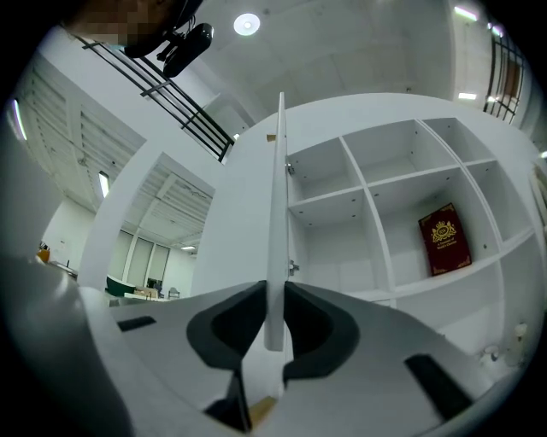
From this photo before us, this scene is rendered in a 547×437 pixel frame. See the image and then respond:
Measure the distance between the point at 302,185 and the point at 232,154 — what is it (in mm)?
1622

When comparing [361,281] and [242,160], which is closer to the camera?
[361,281]

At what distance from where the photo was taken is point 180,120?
142.0cm

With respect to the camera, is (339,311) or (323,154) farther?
(323,154)

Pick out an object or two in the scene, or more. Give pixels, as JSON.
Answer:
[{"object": "cabinet door", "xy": [279, 196]}]

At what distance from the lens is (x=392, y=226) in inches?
18.23

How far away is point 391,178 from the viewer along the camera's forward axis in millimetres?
326

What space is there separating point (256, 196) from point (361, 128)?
0.854 meters

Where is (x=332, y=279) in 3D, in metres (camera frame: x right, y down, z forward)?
(0.251, 0.274, 0.515)

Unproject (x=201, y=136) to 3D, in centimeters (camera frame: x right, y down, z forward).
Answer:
(-126.0, -139.3, 179.9)

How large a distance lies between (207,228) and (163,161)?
948 millimetres

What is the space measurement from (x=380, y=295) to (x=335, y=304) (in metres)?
0.298

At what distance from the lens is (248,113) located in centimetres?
296.1

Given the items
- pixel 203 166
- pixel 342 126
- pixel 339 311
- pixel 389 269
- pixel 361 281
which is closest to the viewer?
pixel 339 311

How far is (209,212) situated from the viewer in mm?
1427

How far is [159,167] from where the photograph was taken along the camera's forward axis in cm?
138.9

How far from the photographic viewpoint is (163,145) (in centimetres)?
103.5

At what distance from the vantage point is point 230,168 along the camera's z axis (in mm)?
1679
